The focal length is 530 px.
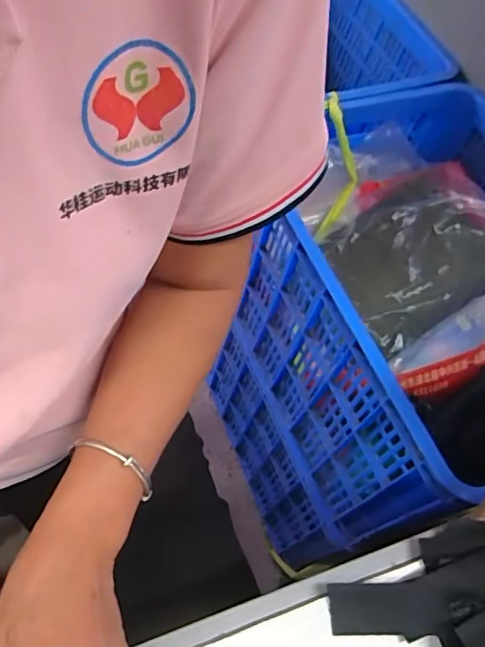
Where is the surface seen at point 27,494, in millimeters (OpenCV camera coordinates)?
(-217, 173, 490)

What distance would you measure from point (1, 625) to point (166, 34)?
0.297m

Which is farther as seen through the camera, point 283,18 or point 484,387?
point 484,387

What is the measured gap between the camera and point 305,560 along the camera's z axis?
3.248ft

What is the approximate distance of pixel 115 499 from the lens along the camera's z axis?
1.038ft

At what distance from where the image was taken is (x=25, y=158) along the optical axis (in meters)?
0.197

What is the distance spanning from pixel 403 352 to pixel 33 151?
71.6 centimetres

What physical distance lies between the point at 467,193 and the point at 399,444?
0.490 meters

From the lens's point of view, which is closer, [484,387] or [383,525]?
[383,525]

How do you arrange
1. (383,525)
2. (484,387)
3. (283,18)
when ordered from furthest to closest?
1. (484,387)
2. (383,525)
3. (283,18)

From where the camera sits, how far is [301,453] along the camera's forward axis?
34.44 inches

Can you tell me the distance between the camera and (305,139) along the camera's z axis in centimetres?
32.2

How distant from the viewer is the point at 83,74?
0.197m

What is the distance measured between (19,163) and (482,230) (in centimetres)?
80.8

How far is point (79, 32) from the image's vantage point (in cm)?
18.8

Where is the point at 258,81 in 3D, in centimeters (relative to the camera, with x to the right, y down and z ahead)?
(0.4, -10.9, 26.6)

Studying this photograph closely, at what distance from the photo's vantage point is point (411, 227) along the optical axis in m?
0.886

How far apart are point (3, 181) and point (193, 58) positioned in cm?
8.5

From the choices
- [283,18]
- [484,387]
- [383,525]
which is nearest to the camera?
[283,18]

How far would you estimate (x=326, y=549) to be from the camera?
94.9 cm

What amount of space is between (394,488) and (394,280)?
0.318 metres

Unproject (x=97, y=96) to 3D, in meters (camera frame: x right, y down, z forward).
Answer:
(-0.056, -0.084, 0.205)
